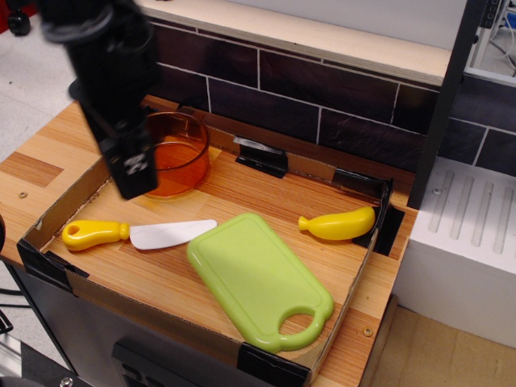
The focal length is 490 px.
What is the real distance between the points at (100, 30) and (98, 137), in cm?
11.1
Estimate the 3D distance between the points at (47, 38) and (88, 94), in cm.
3.8
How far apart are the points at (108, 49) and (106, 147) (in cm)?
5.5
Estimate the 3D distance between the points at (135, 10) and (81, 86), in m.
0.053
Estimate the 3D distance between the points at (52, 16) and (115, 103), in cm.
5.6
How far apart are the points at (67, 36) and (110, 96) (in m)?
0.045
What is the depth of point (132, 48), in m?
0.280
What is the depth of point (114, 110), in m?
0.285
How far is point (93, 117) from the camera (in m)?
0.344
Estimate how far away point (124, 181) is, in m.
0.314
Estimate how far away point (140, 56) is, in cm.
28.6
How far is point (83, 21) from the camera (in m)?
0.258
